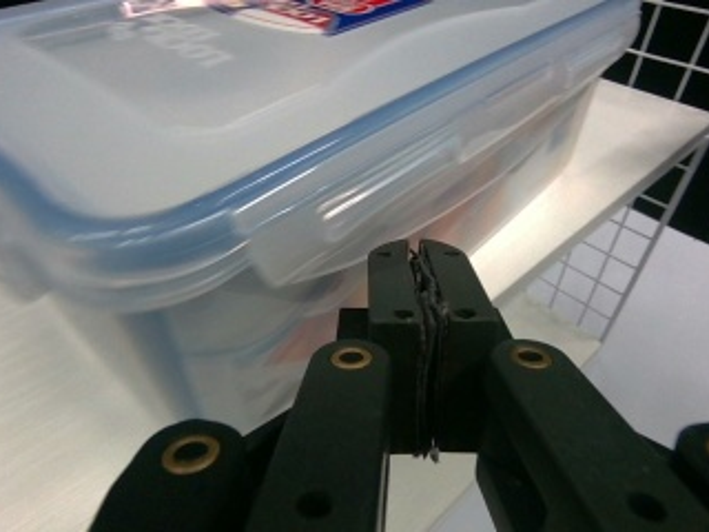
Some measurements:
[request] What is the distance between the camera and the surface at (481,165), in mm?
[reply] Roughly 153mm from the viewpoint.
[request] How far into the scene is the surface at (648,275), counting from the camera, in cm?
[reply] About 43.4cm.
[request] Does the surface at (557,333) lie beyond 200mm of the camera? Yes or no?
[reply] yes
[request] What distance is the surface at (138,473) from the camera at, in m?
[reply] About 0.053m.
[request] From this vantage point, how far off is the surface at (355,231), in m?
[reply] Maybe 0.110m.
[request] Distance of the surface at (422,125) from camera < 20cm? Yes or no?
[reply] yes
